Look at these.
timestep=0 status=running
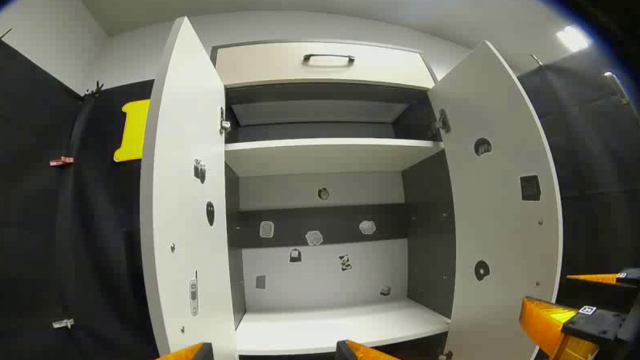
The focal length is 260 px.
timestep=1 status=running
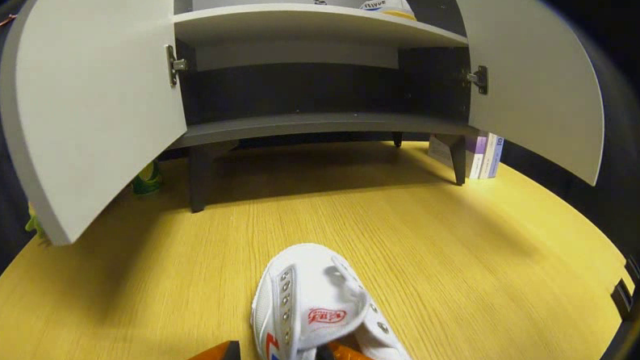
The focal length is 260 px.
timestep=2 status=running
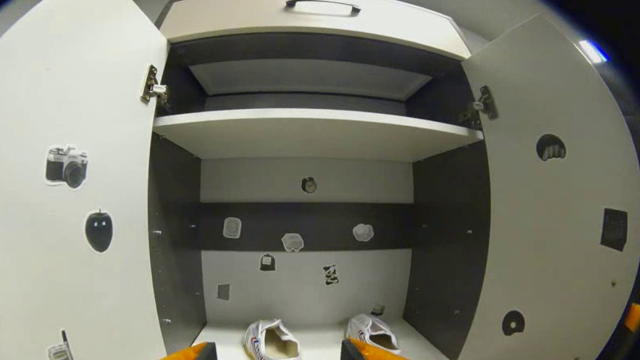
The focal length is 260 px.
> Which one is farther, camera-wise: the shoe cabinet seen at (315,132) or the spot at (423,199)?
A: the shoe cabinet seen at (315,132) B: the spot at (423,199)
B: the spot at (423,199)
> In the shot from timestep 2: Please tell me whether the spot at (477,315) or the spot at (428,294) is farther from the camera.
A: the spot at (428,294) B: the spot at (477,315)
A: the spot at (428,294)
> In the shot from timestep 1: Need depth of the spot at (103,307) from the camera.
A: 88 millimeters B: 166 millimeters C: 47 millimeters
B: 166 millimeters
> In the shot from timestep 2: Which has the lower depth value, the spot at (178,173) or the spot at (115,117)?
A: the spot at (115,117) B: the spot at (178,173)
A: the spot at (115,117)
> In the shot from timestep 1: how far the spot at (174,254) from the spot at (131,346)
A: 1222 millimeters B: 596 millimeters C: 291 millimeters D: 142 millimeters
D: 142 millimeters
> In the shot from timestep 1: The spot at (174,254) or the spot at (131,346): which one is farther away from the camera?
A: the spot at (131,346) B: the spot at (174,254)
B: the spot at (174,254)
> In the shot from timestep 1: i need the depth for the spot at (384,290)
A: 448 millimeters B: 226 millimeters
B: 226 millimeters
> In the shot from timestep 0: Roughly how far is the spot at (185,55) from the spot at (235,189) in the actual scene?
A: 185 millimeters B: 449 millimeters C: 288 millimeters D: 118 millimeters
B: 449 millimeters
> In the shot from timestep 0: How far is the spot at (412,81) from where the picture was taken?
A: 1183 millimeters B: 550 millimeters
B: 550 millimeters
